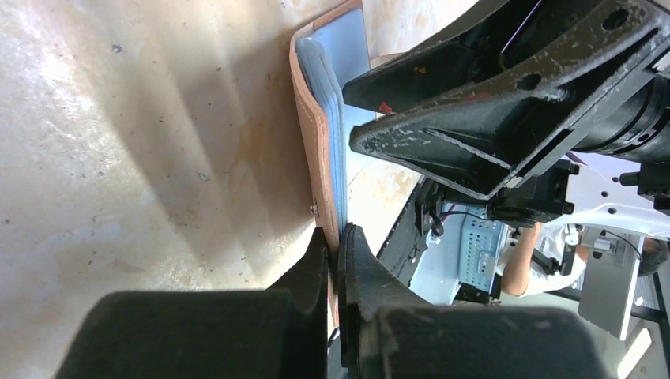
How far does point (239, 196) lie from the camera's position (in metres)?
0.146

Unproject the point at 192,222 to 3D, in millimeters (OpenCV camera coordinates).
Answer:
(-55, 12, 127)

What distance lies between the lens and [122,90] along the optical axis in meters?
0.097

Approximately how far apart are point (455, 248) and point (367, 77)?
67.3 centimetres

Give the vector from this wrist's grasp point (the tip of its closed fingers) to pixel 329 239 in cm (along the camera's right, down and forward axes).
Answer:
(-0.4, -0.1, -2.3)

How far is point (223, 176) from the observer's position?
0.136 m

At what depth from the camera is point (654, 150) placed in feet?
0.627

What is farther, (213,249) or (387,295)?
(213,249)

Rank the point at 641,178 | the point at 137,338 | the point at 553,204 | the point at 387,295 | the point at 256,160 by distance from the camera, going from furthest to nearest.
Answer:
1. the point at 553,204
2. the point at 641,178
3. the point at 256,160
4. the point at 387,295
5. the point at 137,338

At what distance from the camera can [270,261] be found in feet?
0.572

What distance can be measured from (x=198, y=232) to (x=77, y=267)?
0.135 feet

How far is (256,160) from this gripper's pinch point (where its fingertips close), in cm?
4.9

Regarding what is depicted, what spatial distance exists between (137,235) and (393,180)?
24.5cm

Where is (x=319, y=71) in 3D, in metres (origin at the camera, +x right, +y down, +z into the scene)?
(-0.008, -0.046, 0.132)

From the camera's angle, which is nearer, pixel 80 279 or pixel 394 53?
pixel 80 279

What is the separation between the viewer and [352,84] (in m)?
0.186

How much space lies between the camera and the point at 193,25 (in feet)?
0.369

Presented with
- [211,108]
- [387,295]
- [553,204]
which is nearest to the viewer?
[387,295]

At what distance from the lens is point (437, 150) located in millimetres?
172

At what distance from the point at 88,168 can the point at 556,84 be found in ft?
0.530

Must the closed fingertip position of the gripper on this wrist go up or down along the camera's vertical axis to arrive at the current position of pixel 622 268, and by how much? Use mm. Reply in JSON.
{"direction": "down", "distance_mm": 184}

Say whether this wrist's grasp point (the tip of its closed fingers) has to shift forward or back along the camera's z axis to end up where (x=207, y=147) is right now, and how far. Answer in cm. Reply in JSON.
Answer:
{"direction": "back", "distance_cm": 2.2}

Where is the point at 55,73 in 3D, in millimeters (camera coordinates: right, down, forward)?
(-70, -28, 83)

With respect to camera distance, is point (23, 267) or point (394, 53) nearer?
point (23, 267)

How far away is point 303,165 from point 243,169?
45mm

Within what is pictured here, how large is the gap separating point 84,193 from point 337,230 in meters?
0.078

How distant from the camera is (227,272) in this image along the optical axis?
148 mm
